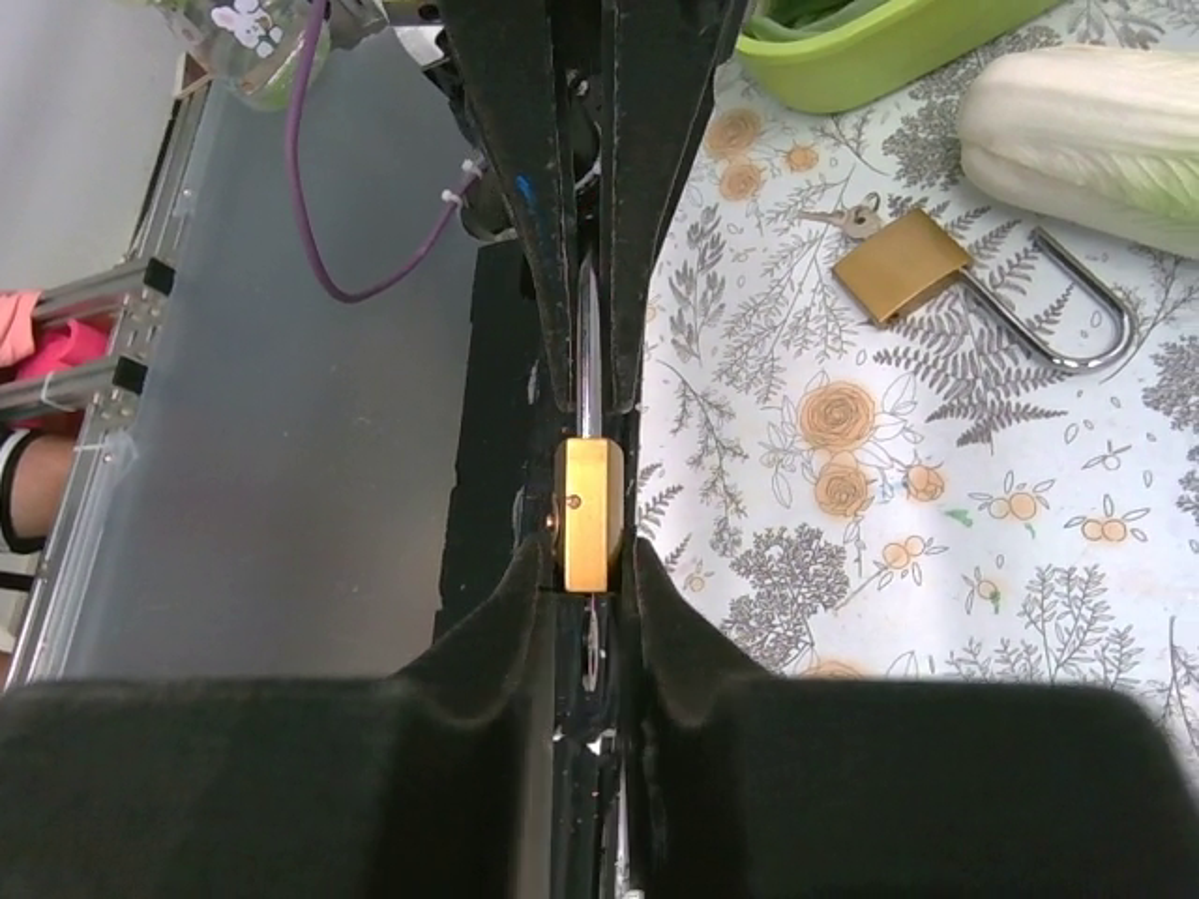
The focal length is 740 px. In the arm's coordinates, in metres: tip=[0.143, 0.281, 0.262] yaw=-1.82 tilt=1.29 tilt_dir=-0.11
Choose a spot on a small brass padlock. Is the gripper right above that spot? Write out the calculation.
Small brass padlock: pixel (585, 512)
Going straight down, the gripper lands at: (810, 673)
Gap right in the picture ≈ 0.011 m (as if seen from straight overhead; perspective puts the point's pixel left of the landing spot)
Gap up in the picture ≈ 0.000 m
Picture right, in the arm's axes = (cos(yaw), sin(yaw)) = (cos(-1.82), sin(-1.82)) = (-0.247, -0.969)
Picture up, in the arm's axes = (-sin(yaw), cos(yaw)) = (0.969, -0.247)
Move = gap right × picture right + gap up × picture up = 0.011 × (-0.247, -0.969) + 0.000 × (0.969, -0.247) = (-0.003, -0.011) m
Goal = tip + move = (0.143, 0.281) + (-0.003, -0.011) = (0.140, 0.270) m
Length of the move = √((-0.003)² + (-0.011)²) = 0.011 m
Lined up (within 0.02 m)? 0.011 < 0.02, so yes
